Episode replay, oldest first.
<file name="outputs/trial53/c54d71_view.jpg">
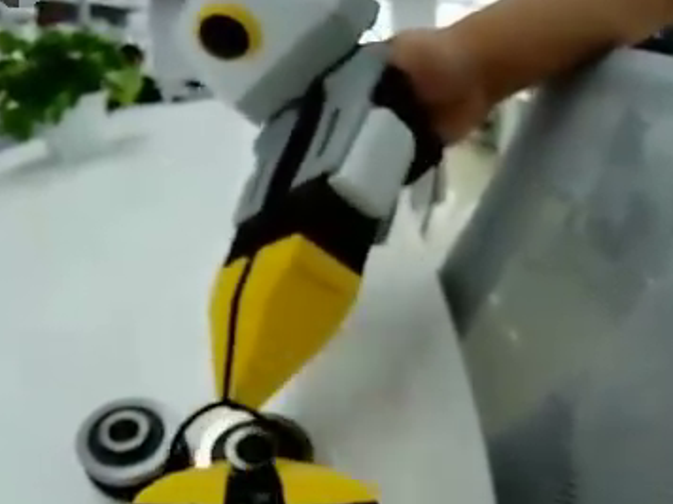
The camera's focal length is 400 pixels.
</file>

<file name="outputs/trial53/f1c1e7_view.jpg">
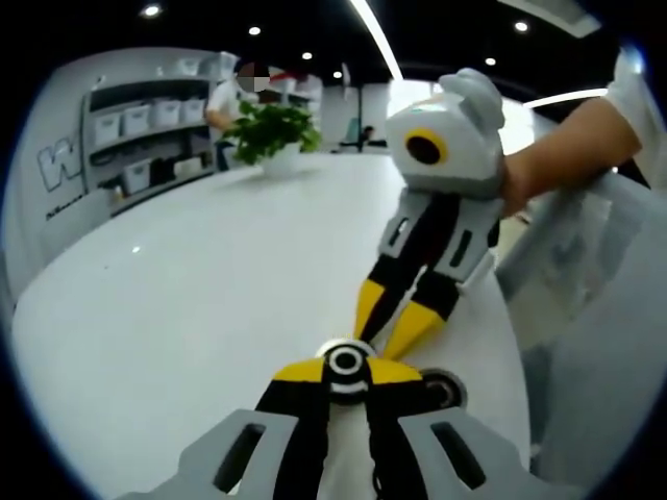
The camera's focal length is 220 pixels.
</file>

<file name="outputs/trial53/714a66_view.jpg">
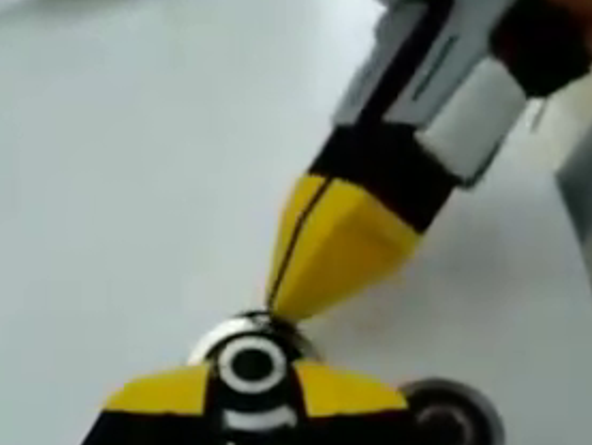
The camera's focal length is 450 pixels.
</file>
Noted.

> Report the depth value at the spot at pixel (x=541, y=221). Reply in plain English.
The spot at pixel (x=541, y=221) has a depth from the camera of 8.8 inches.
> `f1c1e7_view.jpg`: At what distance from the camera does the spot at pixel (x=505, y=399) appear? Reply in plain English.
The image puts the spot at pixel (x=505, y=399) at a depth of 3.9 inches.
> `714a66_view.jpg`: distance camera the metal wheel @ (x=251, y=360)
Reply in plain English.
The metal wheel @ (x=251, y=360) lies at roughly 5.3 inches from the camera.
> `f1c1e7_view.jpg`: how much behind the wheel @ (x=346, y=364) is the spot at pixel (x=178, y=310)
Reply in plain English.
The difference in camera distance, the spot at pixel (x=178, y=310) minus the wheel @ (x=346, y=364), is 2.1 inches.
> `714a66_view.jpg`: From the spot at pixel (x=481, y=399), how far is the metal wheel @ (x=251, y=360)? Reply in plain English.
The distance from the spot at pixel (x=481, y=399) to the metal wheel @ (x=251, y=360) is 2.9 inches.
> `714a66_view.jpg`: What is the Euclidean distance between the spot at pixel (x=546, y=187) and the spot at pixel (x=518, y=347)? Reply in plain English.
In the real scene, the spot at pixel (x=546, y=187) and the spot at pixel (x=518, y=347) are separated by 5.1 inches, point to point.
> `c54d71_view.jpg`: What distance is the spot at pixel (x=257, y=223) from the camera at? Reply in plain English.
Along the camera's viewing axis, the spot at pixel (x=257, y=223) is 5.7 inches out.
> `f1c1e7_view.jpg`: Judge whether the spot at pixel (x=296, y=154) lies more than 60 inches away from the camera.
no
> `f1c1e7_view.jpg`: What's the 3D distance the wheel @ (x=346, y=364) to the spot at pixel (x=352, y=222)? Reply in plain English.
The direct distance between the wheel @ (x=346, y=364) and the spot at pixel (x=352, y=222) works out to 10.8 inches.
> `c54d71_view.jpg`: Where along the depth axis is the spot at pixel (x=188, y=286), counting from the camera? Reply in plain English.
The image puts the spot at pixel (x=188, y=286) at a depth of 10.1 inches.
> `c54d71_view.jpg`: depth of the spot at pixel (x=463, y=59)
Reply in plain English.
Along the camera's viewing axis, the spot at pixel (x=463, y=59) is 7.2 inches out.
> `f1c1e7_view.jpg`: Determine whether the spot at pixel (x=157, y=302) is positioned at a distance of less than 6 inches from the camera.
no
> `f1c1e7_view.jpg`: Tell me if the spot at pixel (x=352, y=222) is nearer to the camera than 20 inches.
yes
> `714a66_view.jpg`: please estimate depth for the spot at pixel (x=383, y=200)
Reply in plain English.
The camera depth at the spot at pixel (x=383, y=200) is 5.0 inches.
